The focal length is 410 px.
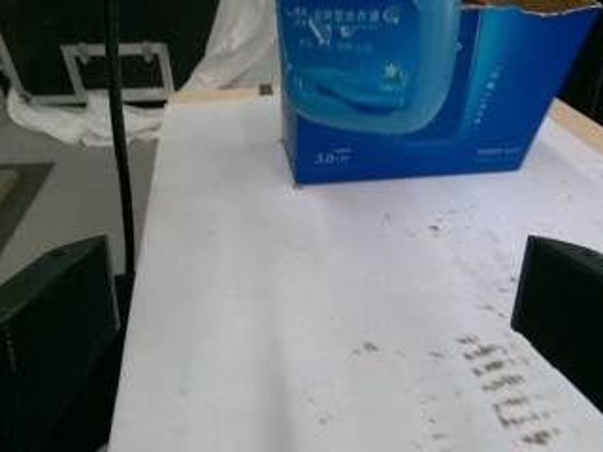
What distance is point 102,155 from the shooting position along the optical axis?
5.350 feet

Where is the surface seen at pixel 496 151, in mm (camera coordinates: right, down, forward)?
(198, -76, 429)

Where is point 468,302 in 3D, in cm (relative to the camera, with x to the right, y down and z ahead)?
(12.3, 5.7, 31.2)

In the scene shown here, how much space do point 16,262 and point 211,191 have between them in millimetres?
1087

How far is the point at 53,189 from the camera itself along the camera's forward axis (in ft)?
4.748

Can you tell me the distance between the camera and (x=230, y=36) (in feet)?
5.017

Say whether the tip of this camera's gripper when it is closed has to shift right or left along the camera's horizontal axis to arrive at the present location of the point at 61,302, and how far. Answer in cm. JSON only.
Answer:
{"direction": "left", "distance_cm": 4.5}

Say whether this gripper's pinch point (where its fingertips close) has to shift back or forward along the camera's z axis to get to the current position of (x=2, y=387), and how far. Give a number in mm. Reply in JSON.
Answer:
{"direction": "back", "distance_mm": 58}

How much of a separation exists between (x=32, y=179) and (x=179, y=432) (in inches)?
62.96

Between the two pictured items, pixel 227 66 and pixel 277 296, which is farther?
pixel 227 66

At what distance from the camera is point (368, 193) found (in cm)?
41.2

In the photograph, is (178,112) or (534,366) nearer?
(534,366)

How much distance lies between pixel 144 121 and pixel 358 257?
163.6cm

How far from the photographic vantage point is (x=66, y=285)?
0.072m

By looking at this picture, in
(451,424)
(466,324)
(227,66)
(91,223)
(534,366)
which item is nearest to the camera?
(451,424)

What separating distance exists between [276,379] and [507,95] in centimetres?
32.7

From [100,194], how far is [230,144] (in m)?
1.149

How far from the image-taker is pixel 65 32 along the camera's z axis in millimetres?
1608

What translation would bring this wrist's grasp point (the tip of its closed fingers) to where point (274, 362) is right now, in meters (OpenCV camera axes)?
(-0.020, 0.083, 0.154)

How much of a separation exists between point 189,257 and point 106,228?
1.103 metres

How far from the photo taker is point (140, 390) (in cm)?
24.7

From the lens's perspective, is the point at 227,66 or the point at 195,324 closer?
the point at 195,324

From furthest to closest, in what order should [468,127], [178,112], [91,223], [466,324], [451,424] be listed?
1. [91,223]
2. [178,112]
3. [468,127]
4. [466,324]
5. [451,424]

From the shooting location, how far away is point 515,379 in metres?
0.265

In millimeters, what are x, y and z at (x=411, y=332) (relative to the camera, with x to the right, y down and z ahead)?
(76, 74, 289)

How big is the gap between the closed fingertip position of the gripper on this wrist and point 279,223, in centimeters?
26.0

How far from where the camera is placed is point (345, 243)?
0.355m
